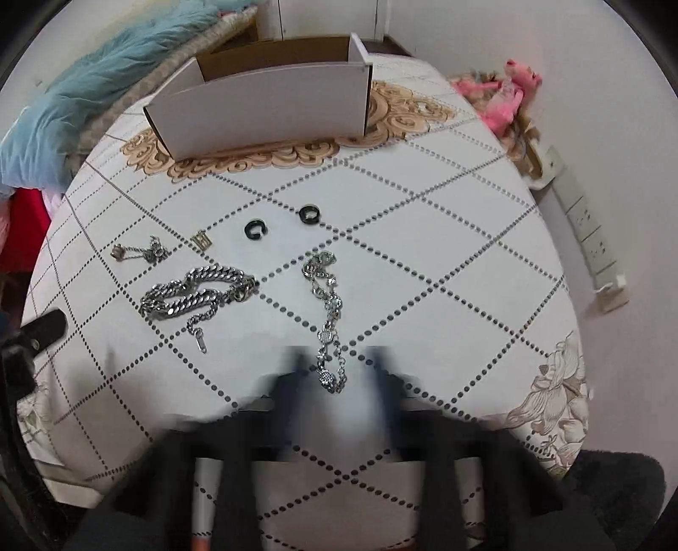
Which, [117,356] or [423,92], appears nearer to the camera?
[117,356]

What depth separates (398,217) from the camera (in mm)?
162

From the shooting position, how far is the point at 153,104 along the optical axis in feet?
0.416

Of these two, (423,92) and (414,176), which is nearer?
(414,176)

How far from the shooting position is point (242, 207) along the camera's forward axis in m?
0.166

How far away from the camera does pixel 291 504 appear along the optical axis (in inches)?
3.86

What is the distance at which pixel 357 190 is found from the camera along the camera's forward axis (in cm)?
17.1

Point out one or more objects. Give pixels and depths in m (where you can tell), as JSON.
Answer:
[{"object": "fine chain", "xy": [140, 252]}, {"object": "open cardboard box", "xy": [271, 110], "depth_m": 0.161}, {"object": "heavy silver link bracelet", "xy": [197, 295]}, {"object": "pink plush toy", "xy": [507, 93], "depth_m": 0.456}, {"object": "thin sparkly chain", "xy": [325, 337]}, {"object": "little gold charm", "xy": [202, 240], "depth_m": 0.156}]

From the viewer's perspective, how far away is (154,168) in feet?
0.627

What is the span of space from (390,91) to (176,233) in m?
0.268

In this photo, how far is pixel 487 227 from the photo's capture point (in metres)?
0.161

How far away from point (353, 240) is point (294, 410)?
10.1 cm

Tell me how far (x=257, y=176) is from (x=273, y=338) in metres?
0.122

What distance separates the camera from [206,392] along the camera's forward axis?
0.395 ft

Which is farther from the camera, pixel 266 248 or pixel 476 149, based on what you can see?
pixel 476 149

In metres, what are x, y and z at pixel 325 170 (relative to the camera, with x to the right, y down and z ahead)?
(-0.009, -0.086, 0.179)

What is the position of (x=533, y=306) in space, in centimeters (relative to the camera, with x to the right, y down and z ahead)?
(13.0, 1.2, 13.7)

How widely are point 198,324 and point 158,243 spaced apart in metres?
0.076
